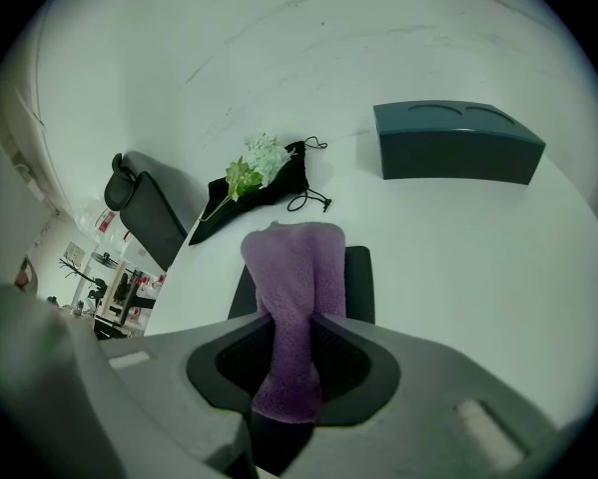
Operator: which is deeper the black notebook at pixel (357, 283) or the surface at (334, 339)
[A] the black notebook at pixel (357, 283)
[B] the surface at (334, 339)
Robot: [A]
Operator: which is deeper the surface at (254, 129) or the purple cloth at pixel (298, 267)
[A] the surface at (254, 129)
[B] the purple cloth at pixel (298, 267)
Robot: [A]
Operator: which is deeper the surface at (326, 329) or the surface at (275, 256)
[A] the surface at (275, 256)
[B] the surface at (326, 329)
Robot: [A]
